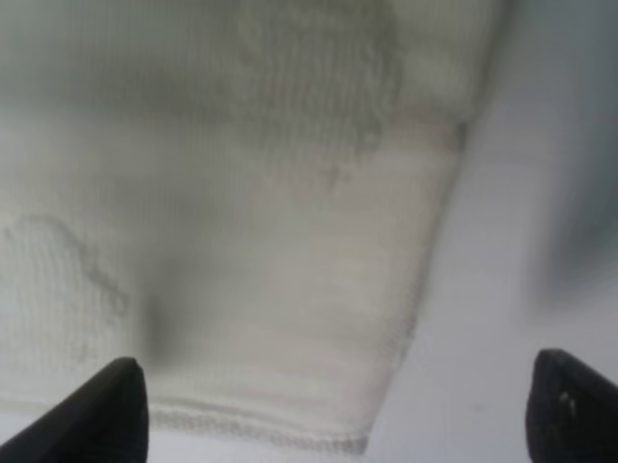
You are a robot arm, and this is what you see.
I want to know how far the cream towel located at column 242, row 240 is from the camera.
118 mm

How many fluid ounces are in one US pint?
16 US fluid ounces

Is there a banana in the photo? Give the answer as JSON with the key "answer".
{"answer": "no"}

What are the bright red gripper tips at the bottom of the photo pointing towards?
The gripper tips at the bottom are black, not bright red, and they point up into the scene.

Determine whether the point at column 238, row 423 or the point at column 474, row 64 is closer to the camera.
the point at column 474, row 64

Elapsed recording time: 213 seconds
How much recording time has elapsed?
The elapsed recording time is 213 seconds.

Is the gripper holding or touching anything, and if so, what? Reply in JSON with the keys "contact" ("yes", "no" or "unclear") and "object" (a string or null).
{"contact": "unclear", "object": null}

